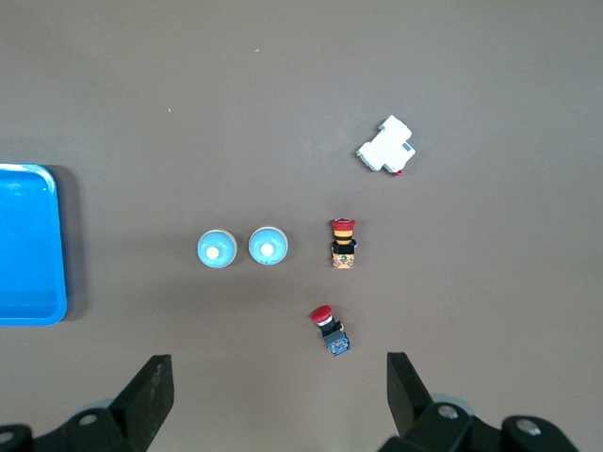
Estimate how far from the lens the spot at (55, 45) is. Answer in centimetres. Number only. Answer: 56.3
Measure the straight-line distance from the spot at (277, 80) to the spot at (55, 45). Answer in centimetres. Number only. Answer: 35.1
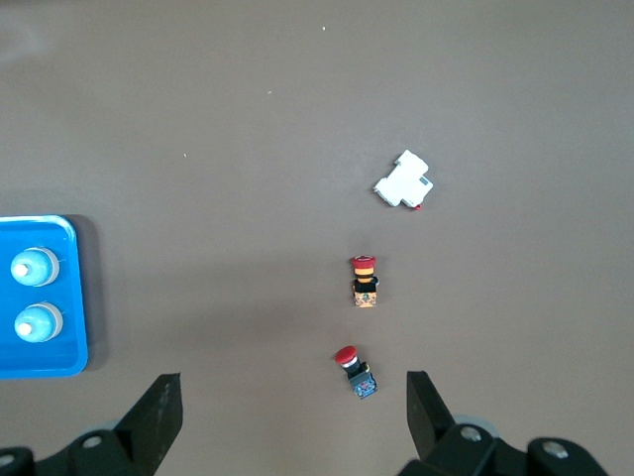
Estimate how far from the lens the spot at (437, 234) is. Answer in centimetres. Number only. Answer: 61.3
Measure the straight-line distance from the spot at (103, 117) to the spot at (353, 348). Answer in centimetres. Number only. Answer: 54.8
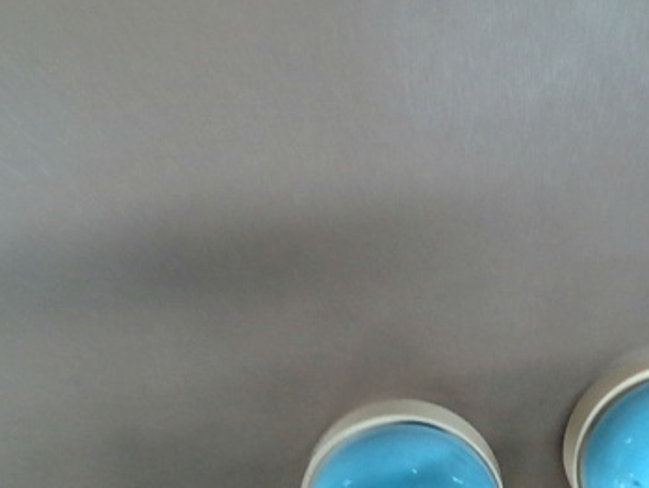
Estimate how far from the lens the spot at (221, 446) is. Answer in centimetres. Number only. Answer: 22.9
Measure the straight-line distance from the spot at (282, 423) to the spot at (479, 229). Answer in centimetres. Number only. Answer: 8.6
